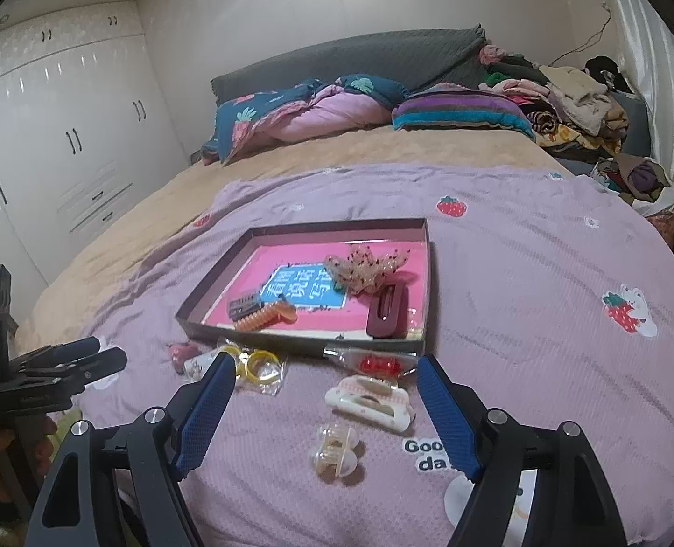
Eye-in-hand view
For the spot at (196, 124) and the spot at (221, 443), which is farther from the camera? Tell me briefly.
The spot at (196, 124), by depth.
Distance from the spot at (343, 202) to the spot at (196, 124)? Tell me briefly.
259.1cm or so.
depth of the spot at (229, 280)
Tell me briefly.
Roughly 43.5cm from the viewpoint.
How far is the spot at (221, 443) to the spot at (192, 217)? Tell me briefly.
Roughly 73.8cm in a straight line.
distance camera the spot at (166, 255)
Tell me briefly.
Close to 55.2cm.
